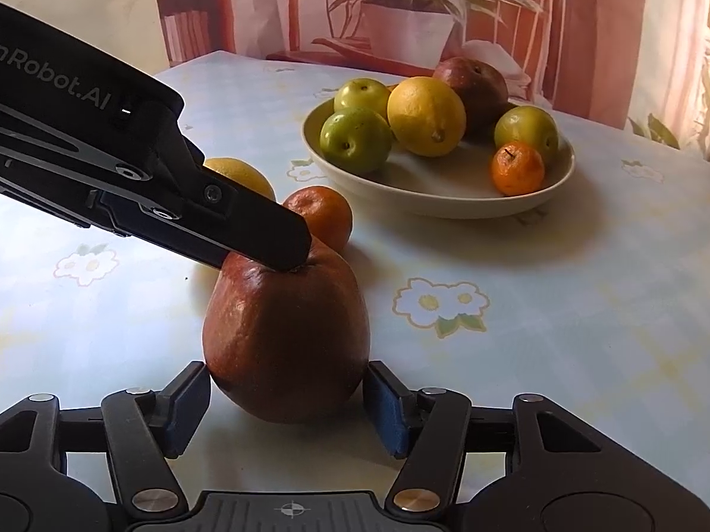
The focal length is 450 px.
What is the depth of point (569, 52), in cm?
43.7
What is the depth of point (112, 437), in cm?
7.4
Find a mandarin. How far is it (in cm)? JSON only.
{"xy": [321, 212], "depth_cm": 21.6}
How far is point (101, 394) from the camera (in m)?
0.179
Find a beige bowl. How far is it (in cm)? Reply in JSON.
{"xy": [426, 204], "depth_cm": 22.6}
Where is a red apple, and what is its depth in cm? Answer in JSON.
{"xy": [288, 337], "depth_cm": 11.9}
